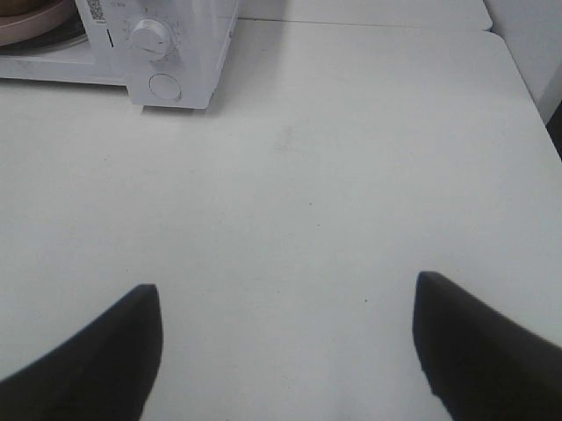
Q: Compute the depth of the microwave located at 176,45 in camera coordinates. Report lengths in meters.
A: 0.453 m
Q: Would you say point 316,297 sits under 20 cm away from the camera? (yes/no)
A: no
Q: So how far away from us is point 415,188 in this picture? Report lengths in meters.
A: 0.457 m
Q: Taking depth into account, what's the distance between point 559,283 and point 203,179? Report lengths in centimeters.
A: 34.7 cm
